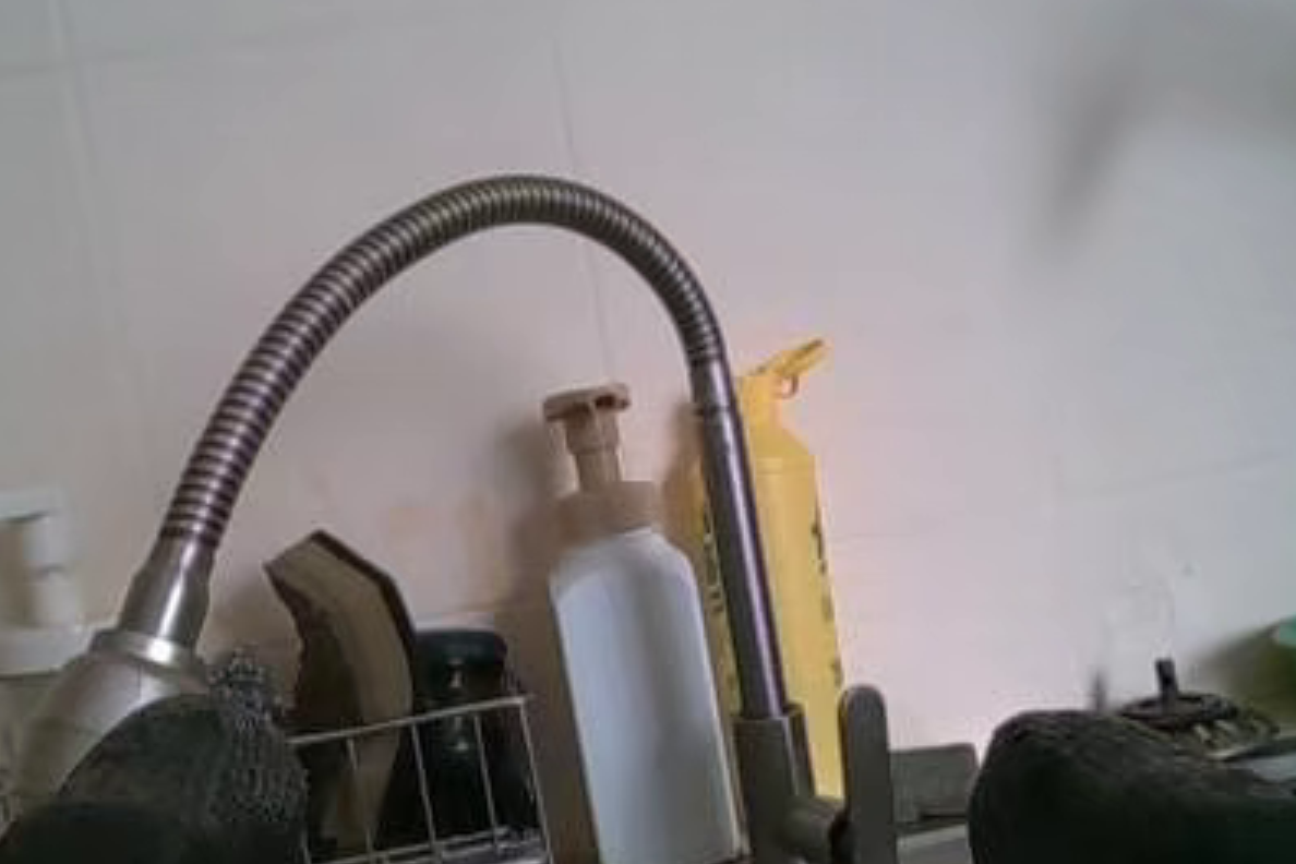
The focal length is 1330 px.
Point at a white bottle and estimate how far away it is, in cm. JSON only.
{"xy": [630, 626], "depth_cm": 49.0}
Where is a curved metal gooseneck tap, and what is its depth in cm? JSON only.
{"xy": [142, 659], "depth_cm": 29.6}
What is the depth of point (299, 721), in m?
0.479
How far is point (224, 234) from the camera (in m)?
0.521
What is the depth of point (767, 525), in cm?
51.5
